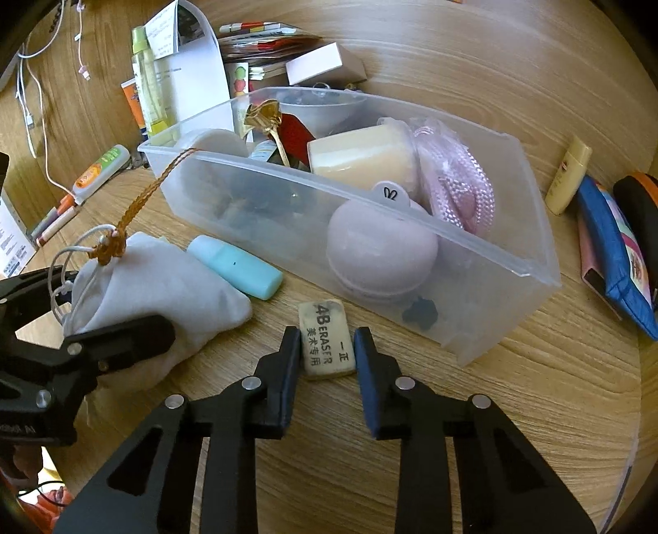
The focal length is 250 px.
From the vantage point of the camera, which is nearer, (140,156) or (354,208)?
(354,208)

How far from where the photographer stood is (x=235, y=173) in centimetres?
10.5

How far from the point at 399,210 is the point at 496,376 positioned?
4.42 inches

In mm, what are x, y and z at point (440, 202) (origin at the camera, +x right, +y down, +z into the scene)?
(55, -35, 110)

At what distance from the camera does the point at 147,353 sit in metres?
0.088

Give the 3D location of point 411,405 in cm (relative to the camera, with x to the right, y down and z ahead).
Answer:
(2.6, 4.0, 6.7)

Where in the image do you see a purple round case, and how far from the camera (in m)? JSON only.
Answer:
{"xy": [380, 255], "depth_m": 0.098}

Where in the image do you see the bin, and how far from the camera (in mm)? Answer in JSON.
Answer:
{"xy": [452, 263], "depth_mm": 79}

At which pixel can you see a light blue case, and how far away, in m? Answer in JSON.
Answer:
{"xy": [236, 267], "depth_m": 0.143}

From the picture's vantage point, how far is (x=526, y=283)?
0.207ft

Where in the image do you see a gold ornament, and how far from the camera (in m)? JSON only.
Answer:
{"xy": [263, 117], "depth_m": 0.157}

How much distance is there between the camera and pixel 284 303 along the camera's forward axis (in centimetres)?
14.5

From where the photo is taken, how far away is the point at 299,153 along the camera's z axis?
0.177 meters

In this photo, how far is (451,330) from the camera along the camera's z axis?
0.108m

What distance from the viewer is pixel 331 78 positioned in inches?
8.95

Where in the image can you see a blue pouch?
[617,251]

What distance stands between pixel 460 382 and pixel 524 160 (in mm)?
140

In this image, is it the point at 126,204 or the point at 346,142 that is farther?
the point at 126,204

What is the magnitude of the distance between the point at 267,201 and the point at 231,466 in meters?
0.103

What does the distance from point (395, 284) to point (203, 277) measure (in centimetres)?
9.3

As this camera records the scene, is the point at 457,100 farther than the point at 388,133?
Yes

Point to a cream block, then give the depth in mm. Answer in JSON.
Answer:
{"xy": [362, 158], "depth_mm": 139}

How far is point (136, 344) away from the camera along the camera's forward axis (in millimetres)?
84
